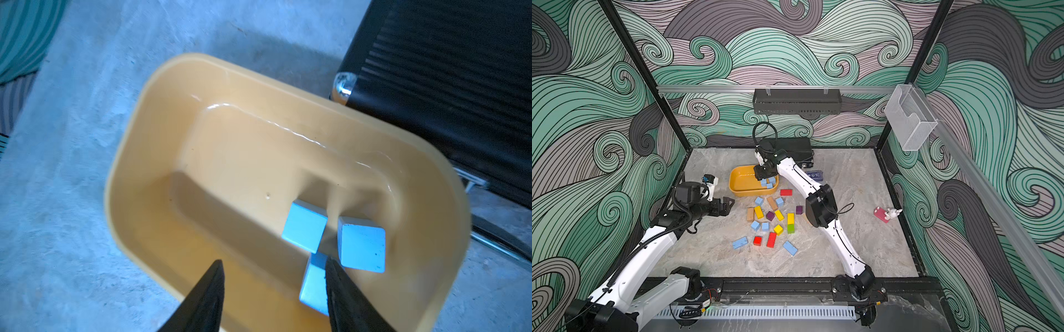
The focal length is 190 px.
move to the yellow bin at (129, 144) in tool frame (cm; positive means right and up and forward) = [-12.5, 2.9, 9.0]
